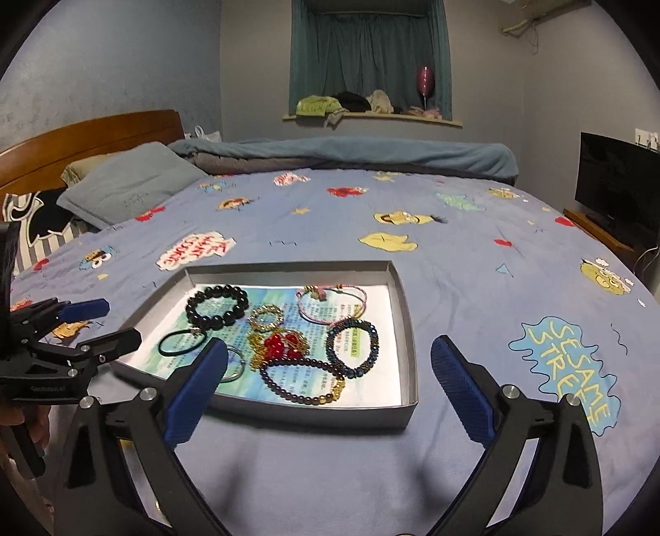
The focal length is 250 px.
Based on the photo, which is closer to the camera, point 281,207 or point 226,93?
point 281,207

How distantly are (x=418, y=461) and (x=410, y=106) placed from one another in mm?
2889

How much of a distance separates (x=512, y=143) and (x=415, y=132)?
0.987 meters

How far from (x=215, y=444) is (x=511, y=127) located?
9.015 feet

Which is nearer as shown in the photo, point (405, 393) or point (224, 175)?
point (405, 393)

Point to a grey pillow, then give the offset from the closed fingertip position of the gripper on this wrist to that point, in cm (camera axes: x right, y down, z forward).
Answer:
[123,185], offset (-79.3, -36.7, 58.2)

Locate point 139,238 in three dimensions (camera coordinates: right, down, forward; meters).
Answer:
(-0.476, -0.080, 0.513)

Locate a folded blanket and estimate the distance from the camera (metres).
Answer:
(351, 152), 1.069 metres

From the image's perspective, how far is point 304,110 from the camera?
1.913 meters

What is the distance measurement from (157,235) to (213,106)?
81.13 inches

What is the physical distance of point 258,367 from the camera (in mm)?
213

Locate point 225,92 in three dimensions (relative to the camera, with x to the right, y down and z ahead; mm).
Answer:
(-1004, -1760, 1902)

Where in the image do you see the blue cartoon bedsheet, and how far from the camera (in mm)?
[474, 256], 359 mm

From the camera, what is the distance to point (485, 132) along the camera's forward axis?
5.675 ft

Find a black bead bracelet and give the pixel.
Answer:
[217, 307]

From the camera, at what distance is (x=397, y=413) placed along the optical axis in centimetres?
13.6

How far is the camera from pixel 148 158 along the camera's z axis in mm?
907

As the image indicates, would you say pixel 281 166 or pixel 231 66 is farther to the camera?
pixel 231 66

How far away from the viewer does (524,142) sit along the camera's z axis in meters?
1.601

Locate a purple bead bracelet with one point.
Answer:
[303, 381]

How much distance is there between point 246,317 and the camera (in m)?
0.277

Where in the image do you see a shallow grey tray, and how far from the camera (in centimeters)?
[406, 330], 19.9 centimeters

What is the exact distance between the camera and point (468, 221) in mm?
495
